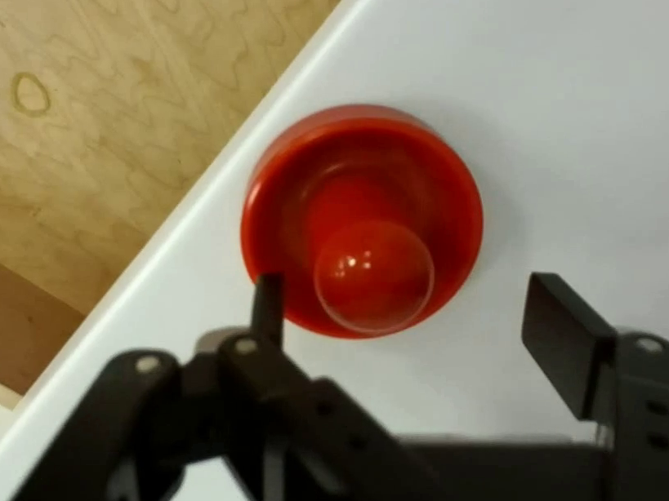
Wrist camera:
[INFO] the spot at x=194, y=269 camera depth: 8.1 in
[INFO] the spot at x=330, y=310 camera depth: 6.4 in
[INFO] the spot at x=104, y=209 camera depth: 14.3 in
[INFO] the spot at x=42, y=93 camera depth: 13.0 in
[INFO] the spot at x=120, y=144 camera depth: 13.7 in
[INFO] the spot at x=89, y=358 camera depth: 8.6 in
